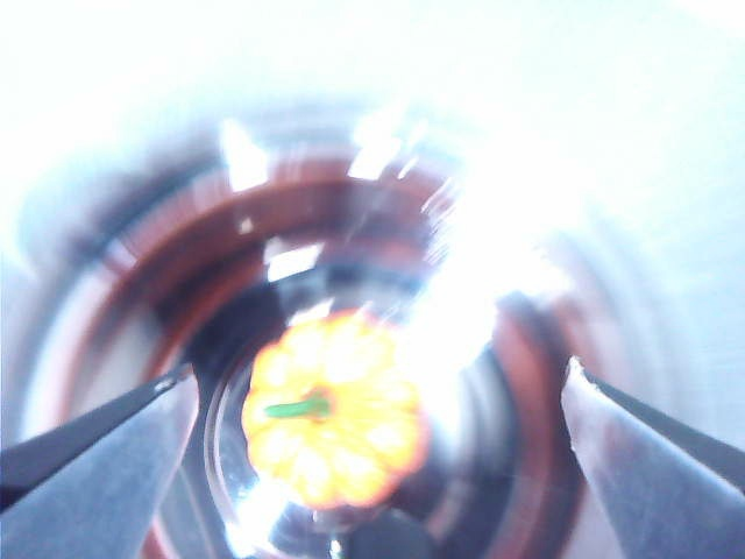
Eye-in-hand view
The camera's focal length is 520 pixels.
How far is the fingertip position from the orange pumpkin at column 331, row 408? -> Roughly 0.076 metres.
